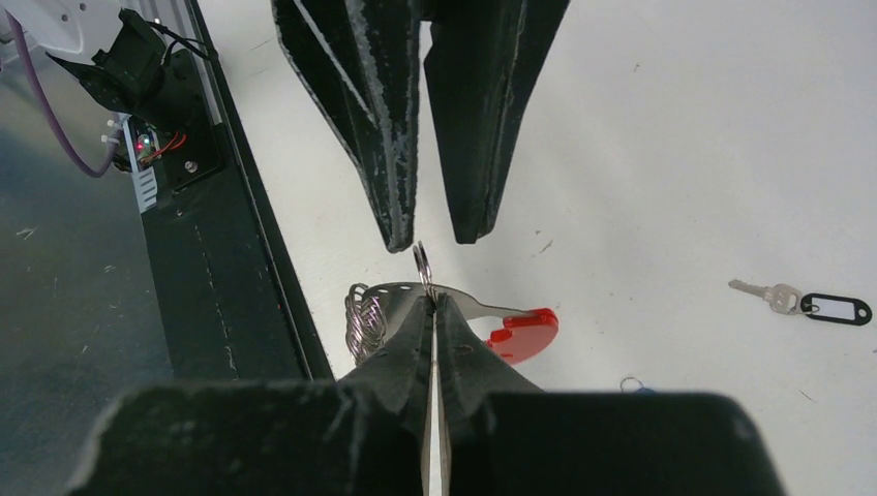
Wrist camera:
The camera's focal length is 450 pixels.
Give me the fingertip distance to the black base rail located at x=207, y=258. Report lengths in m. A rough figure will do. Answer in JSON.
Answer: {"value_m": 0.42}
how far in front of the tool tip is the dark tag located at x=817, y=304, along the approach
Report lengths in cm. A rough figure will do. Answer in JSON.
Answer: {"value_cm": 12}
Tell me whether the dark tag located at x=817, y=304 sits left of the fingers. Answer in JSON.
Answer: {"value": false}
